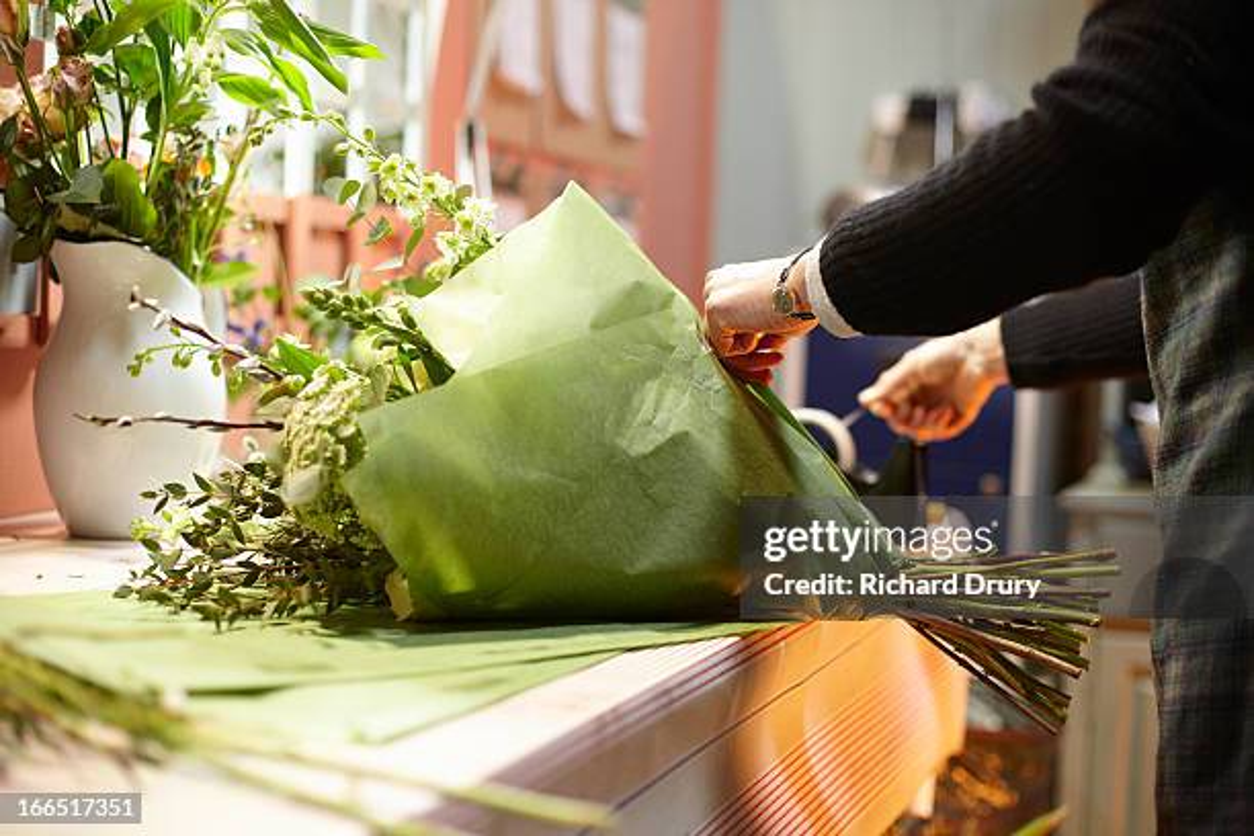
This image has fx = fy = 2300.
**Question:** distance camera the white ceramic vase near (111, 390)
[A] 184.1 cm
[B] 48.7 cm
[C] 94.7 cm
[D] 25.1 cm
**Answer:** A

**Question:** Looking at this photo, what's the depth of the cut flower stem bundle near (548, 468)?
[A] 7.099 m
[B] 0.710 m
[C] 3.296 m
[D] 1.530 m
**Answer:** D

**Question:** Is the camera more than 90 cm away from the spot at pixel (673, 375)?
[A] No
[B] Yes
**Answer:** B

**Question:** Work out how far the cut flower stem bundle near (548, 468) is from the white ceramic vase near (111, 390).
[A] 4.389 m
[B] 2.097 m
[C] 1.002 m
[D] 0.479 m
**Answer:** D

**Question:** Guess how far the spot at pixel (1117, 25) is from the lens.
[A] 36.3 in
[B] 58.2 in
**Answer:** B

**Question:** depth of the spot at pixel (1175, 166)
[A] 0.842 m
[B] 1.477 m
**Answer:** B

